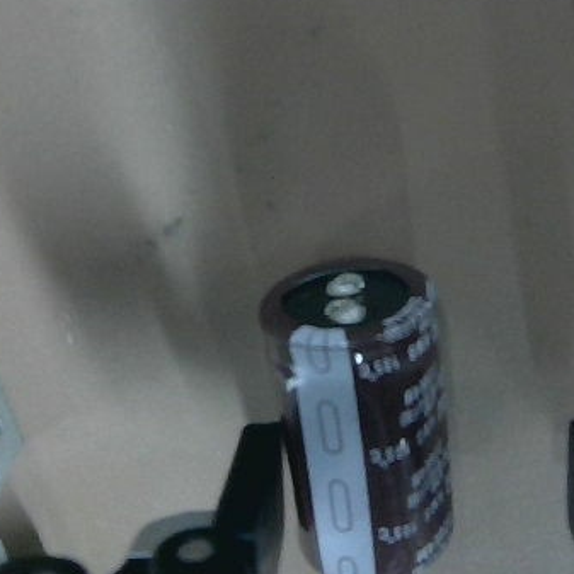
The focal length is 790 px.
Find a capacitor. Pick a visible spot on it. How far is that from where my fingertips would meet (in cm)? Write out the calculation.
Where the fingertips would meet: at (421, 464), depth: about 16.0 cm
Capacitor: at (350, 327), depth: about 12.6 cm
Ahead = object depth - fingertip depth = 12.6 - 16.0 = -3.4 cm
Right of the fingertips: about -1.4 cm
Down from the fingertips: about -3.5 cm
Straight-line distance = sqrt(ahead^2 + right^2 + down^2) = sqrt((-3.4)^2 + (-1.4)^2 + (-3.5)^2) = 5.1 cm
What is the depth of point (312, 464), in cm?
13.2
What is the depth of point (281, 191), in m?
0.146
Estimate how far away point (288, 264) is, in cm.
15.1
